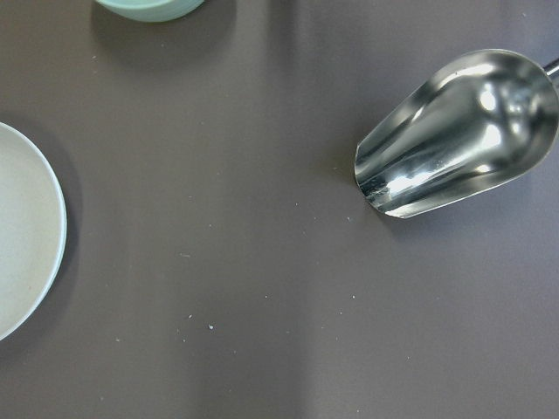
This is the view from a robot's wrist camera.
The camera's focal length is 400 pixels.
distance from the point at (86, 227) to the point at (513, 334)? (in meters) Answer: 0.358
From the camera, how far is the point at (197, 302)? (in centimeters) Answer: 33.3
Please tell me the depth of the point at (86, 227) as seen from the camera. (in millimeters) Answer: 349
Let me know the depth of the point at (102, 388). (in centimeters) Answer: 33.3
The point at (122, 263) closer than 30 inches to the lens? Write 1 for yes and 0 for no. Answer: 1
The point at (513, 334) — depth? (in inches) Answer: 12.2
